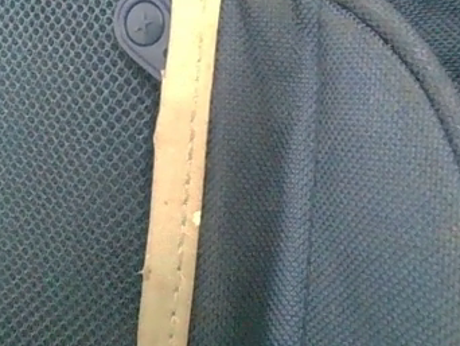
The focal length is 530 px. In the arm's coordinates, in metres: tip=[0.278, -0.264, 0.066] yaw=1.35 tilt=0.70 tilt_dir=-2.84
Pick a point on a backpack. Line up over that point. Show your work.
Backpack: at (12, 159)
Spot straight below the gripper: (206, 298)
Gap right in the image ~ -0.041 m
Gap up in the image ~ 0.025 m
Image right, in the arm's axes = (cos(yaw), sin(yaw)) = (cos(1.35), sin(1.35)) = (0.219, 0.976)
Image up, in the arm's axes = (-sin(yaw), cos(yaw)) = (-0.976, 0.219)
Move = gap right * image right + gap up * image up = -0.041 * (0.219, 0.976) + 0.025 * (-0.976, 0.219) = (-0.033, -0.035) m
New position = tip + move = (0.278, -0.264) + (-0.033, -0.035) = (0.245, -0.299) m
Distance to move = sqrt((-0.033)**2 + (-0.035)**2) = 0.048 m
Lined up to begin with (within 0.02 m)? 0.048 >= 0.02, so no
